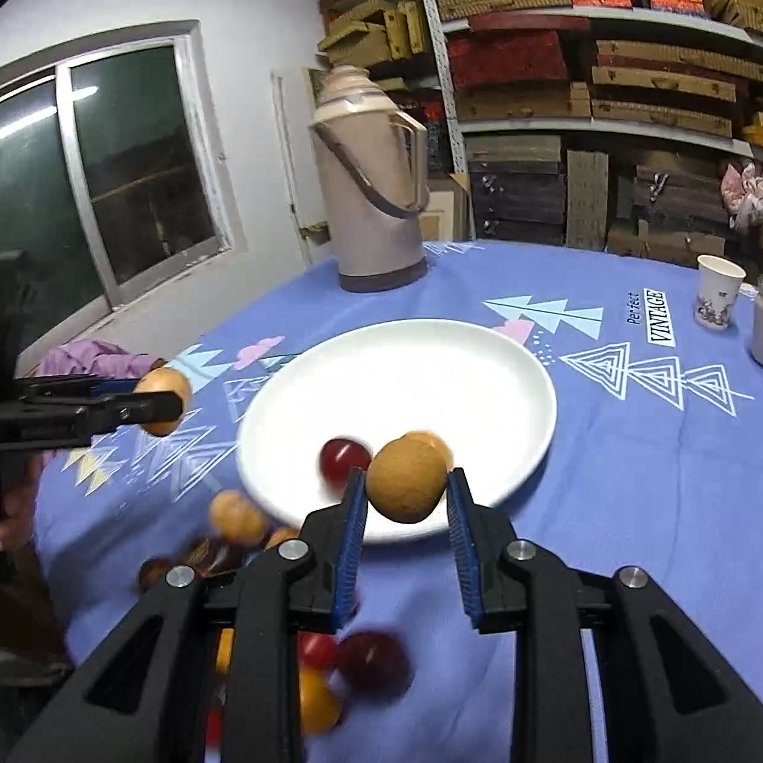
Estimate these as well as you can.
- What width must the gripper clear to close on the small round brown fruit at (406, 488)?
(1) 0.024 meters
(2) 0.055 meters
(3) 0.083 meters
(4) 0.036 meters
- 1
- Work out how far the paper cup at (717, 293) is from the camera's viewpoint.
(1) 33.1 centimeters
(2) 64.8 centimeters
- 1
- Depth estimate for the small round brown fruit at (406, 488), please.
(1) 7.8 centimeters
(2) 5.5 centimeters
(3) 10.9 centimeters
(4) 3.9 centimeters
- 3
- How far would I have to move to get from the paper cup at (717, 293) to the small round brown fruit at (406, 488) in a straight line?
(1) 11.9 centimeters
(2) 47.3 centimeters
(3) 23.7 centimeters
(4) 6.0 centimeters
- 2
